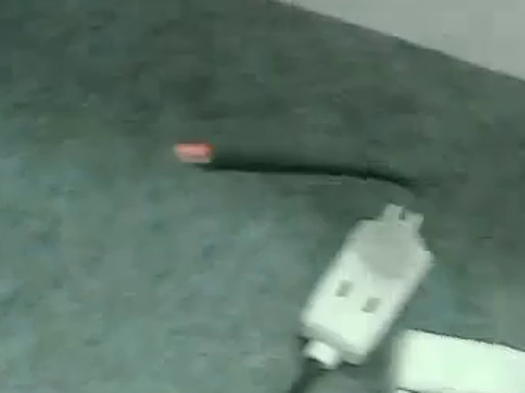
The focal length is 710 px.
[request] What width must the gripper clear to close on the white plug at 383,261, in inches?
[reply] 1.2 in
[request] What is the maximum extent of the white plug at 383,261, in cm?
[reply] 6.3 cm
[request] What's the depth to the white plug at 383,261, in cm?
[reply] 25.6 cm
